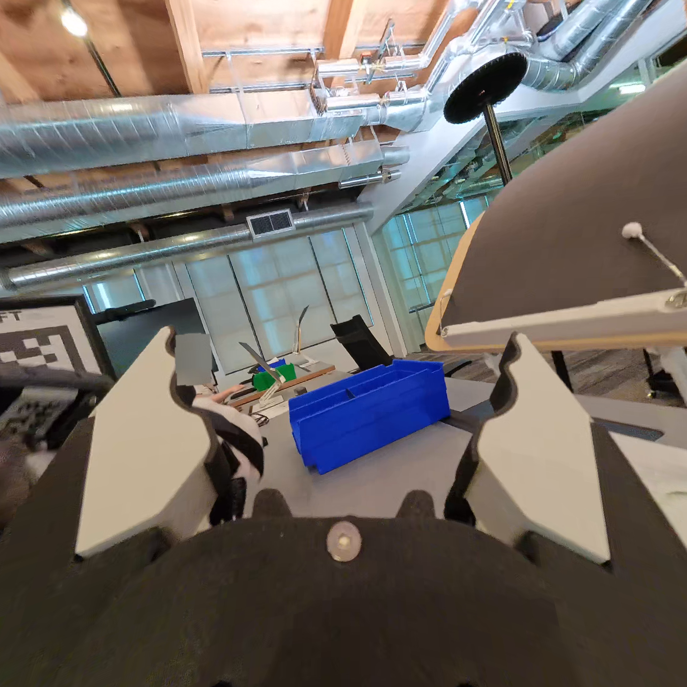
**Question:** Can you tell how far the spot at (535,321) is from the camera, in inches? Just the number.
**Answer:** 9.2

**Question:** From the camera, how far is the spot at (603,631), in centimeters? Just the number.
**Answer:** 4.3

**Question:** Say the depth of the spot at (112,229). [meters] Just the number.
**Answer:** 4.038

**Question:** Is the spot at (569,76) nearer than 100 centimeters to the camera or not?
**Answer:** no

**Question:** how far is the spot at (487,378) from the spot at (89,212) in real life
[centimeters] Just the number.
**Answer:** 418.7

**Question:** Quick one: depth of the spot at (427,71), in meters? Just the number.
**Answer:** 2.930

